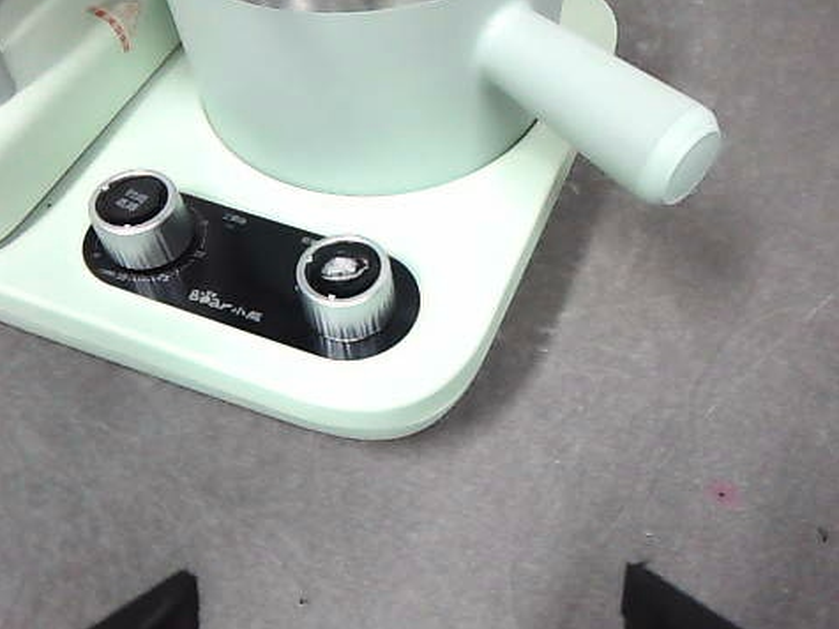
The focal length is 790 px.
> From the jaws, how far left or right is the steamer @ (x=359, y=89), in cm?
left 1.7 cm
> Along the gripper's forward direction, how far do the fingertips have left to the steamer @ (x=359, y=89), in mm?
192 mm
